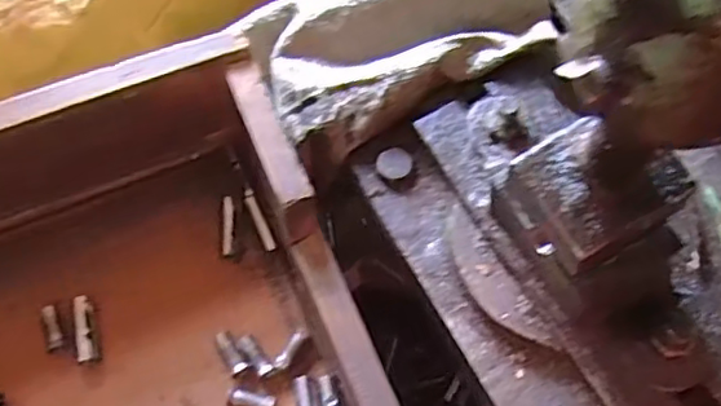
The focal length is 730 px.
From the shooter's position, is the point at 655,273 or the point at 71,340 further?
the point at 71,340

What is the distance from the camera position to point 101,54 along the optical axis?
54.2cm

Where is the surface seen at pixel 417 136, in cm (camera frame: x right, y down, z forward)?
(3.2, -3.7, 40.3)

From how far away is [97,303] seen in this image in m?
0.415

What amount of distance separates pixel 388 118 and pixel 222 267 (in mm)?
128

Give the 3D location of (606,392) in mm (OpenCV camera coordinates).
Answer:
(114, 88, 340)

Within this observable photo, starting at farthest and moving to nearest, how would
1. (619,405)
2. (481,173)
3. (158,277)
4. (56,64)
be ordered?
1. (56,64)
2. (158,277)
3. (481,173)
4. (619,405)

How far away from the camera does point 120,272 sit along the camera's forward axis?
428 mm

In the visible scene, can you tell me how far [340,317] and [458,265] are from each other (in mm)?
67

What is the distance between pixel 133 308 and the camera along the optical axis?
41.3 centimetres

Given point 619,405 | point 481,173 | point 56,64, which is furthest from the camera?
point 56,64

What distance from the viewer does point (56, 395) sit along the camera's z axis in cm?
38.9

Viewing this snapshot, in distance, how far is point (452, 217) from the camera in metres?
0.387

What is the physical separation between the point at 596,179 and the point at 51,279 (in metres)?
0.311

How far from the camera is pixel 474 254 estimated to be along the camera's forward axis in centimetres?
37.6

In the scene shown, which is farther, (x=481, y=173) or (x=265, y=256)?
(x=265, y=256)

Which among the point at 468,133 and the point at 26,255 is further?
the point at 26,255

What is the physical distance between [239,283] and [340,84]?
0.127 metres

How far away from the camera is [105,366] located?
15.56 inches

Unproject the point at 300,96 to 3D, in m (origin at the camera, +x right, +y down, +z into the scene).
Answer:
(-0.034, -0.061, 0.416)

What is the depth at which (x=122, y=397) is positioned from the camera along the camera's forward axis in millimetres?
389

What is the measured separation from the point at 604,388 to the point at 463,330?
0.073 m

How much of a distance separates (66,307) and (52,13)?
238 mm
